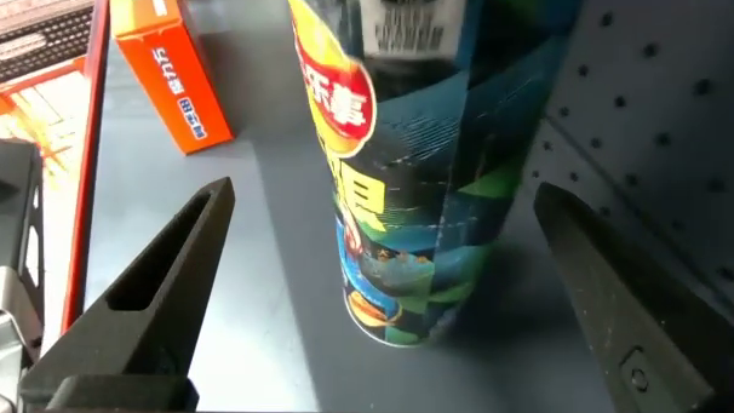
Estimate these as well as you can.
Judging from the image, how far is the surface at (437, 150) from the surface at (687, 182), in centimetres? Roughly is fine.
roughly 14 cm

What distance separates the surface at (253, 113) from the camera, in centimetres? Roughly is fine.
roughly 34 cm

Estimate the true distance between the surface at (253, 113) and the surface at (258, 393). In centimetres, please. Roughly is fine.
roughly 22 cm

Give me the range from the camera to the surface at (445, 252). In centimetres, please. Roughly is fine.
roughly 12 cm

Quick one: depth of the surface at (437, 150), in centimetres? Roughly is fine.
roughly 9 cm

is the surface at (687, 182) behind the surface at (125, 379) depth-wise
yes

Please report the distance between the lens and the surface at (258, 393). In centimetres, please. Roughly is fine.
roughly 21 cm

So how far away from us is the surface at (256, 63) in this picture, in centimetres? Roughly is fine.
roughly 38 cm

